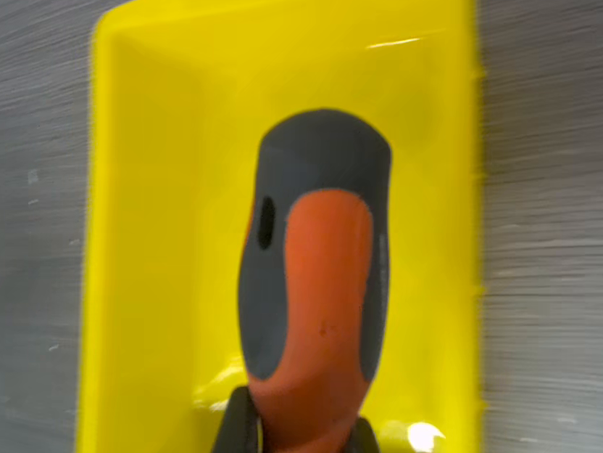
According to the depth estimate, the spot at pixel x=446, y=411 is 6.5 in from the camera.
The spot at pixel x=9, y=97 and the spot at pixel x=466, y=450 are 16.2 in apart.
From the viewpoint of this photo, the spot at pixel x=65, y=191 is 14.6 in away.
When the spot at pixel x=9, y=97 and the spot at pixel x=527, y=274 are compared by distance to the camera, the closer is the spot at pixel x=527, y=274.
